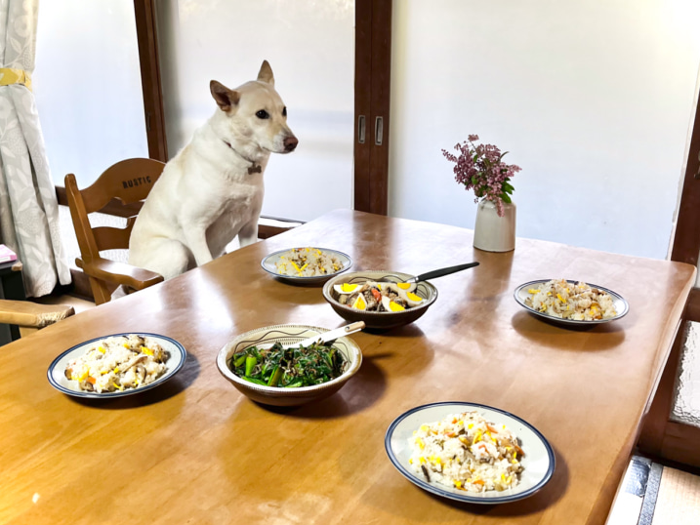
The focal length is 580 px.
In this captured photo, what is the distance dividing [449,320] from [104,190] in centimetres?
140

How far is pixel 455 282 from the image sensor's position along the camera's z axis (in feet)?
4.82

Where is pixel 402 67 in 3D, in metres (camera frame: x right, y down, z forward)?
(0.22, -0.82, 2.46)

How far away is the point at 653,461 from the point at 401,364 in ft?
5.49

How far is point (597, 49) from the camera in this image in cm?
206

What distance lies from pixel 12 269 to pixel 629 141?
234cm

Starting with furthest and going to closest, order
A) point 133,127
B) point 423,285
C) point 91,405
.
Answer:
point 133,127 > point 423,285 > point 91,405

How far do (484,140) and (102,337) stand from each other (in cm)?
173

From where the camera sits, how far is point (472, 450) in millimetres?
737

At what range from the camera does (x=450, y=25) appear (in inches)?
91.1

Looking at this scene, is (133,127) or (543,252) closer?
(543,252)

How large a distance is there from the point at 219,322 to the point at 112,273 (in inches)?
27.0

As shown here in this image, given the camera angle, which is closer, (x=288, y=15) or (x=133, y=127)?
(x=288, y=15)

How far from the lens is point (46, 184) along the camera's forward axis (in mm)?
3055

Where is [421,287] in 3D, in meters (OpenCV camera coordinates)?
(0.16, 0.05, 1.28)

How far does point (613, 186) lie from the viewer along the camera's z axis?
213cm

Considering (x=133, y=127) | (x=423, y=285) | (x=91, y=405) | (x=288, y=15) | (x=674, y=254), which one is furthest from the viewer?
(x=133, y=127)

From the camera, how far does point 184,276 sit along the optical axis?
1487 millimetres

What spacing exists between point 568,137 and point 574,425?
5.09ft

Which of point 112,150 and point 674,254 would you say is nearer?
point 674,254

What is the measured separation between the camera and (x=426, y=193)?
2553 mm

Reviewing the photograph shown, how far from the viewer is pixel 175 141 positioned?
320 centimetres

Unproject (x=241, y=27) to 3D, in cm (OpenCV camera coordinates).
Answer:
(-52, -112, 279)
